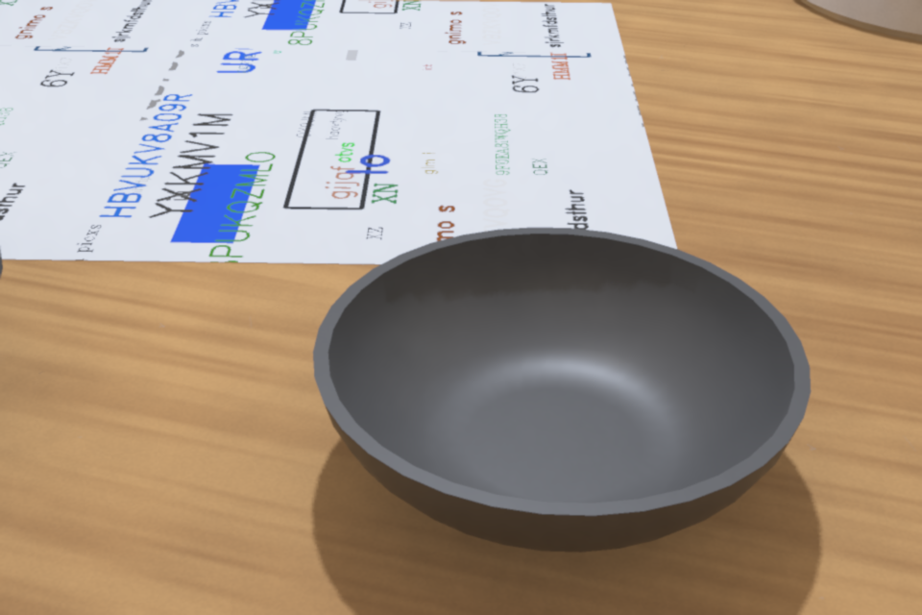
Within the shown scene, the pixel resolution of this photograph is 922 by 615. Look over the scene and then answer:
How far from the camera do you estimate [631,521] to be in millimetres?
203

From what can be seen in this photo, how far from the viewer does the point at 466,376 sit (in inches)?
10.69

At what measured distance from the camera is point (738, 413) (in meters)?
0.249

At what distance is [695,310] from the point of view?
26.9 cm

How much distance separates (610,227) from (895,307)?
79 mm

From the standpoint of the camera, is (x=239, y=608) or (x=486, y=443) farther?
(x=486, y=443)

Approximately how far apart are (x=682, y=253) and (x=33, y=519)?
0.148m

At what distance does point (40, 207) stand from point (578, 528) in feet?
0.692

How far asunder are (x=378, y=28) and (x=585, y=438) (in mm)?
261

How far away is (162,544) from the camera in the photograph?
234 millimetres

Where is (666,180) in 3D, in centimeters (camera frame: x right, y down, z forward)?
(6.2, -3.8, 36.5)

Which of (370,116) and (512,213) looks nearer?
(512,213)

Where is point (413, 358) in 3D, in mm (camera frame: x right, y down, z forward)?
(-10, 11, 267)

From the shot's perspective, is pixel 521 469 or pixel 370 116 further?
pixel 370 116

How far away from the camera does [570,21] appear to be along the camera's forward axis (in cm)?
47.9

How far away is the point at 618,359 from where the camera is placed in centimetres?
27.5

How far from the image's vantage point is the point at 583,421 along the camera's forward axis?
0.260m

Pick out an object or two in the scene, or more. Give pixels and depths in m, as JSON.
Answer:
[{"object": "bowl", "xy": [561, 385], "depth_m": 0.271}]
